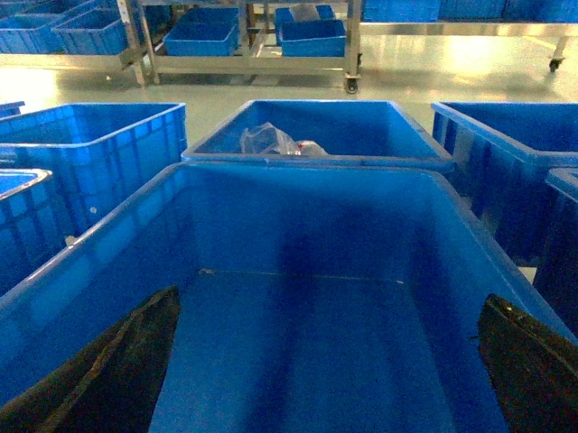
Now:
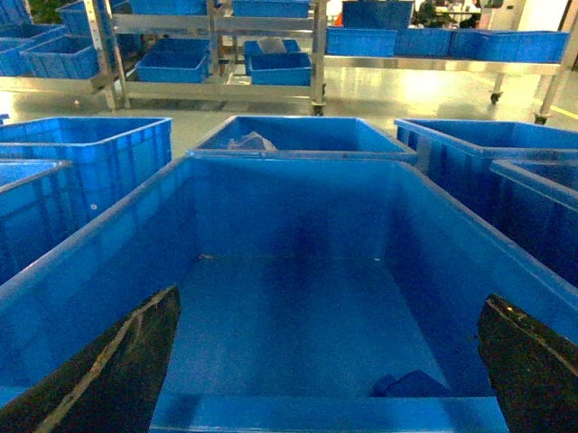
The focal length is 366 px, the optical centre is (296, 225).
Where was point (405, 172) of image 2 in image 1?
[434, 185]
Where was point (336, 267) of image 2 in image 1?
[350, 291]
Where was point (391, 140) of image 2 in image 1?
[424, 137]
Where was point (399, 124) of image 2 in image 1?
[437, 109]
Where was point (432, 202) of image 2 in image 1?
[465, 239]
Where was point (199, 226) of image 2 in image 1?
[198, 240]
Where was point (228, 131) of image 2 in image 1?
[242, 119]
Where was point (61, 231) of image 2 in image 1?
[45, 249]
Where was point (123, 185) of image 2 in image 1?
[126, 185]
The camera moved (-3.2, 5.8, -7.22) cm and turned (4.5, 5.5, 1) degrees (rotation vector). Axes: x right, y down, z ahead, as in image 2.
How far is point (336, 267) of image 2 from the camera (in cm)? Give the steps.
Same point in image 1: (350, 291)
Lens distortion: small
Corrected for the turn = (350, 291) rotated by (-4.5, -5.5, -1) degrees = (317, 320)
Parallax in y = 320 - 267 = 53 px
Pixels from centre = 320 - 225 = 95 px
Depth = (focal length * move down - pixels from centre * move ahead) / parallax = (366 * 5.8 - 95 * (-7.22)) / 53 = (2122.8 - (-685.9)) / 53 = 2808.7 / 53 = 53.0 cm
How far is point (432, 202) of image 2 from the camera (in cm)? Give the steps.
Same point in image 1: (465, 239)
Lens distortion: small
Corrected for the turn = (465, 239) rotated by (-4.5, -5.5, -1) degrees = (425, 264)
Parallax in y = 264 - 202 = 62 px
Pixels from centre = 264 - 225 = 39 px
Depth = (focal length * move down - pixels from centre * move ahead) / parallax = (366 * 5.8 - 39 * (-7.22)) / 62 = (2122.8 - (-281.58)) / 62 = 2404.38 / 62 = 38.8 cm
